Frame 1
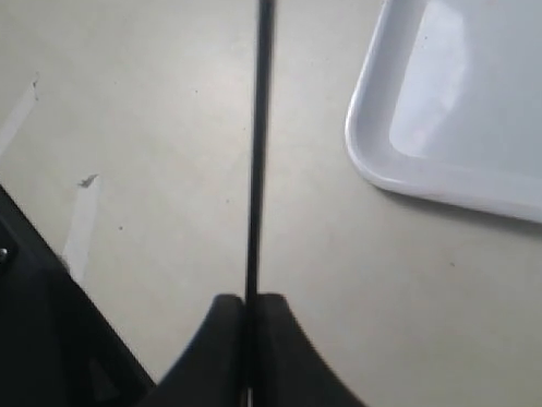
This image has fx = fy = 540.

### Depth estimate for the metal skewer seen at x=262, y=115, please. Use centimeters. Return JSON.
{"estimate_cm": 28.9}

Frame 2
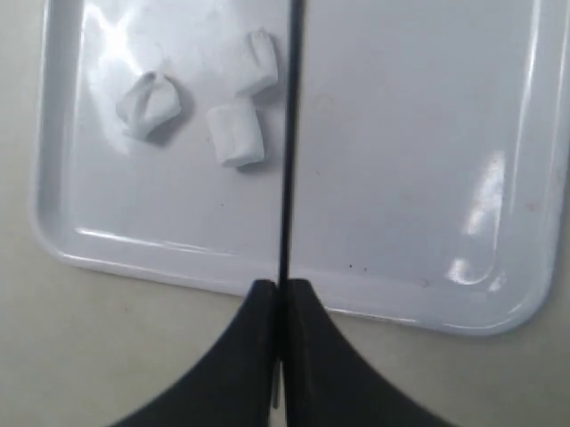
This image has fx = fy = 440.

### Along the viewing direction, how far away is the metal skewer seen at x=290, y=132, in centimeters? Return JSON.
{"estimate_cm": 21.6}

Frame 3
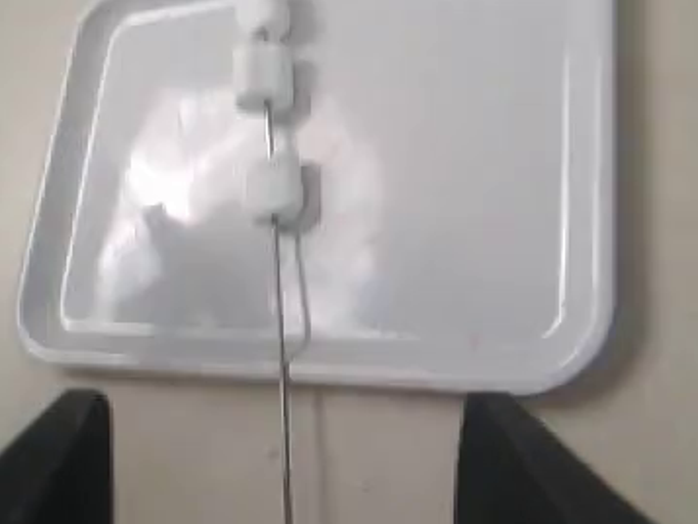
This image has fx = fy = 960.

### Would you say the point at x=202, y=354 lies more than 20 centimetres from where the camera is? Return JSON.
{"estimate": true}

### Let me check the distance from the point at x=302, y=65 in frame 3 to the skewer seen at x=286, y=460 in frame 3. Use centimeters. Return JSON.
{"estimate_cm": 16.0}

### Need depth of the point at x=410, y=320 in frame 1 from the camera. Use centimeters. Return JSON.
{"estimate_cm": 22.7}

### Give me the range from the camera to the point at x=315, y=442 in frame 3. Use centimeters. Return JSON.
{"estimate_cm": 34.9}

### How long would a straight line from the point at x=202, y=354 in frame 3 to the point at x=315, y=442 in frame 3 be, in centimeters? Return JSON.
{"estimate_cm": 6.0}

